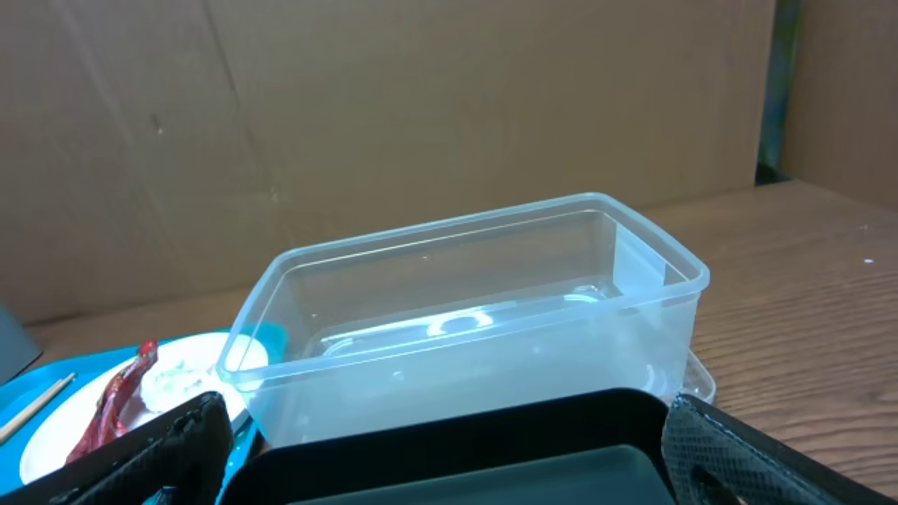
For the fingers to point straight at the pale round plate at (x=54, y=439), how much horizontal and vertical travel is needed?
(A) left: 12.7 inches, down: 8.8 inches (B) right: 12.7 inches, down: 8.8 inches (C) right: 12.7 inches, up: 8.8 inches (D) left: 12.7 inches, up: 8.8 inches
A

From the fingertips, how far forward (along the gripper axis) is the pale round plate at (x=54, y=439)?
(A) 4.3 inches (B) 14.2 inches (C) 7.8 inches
C

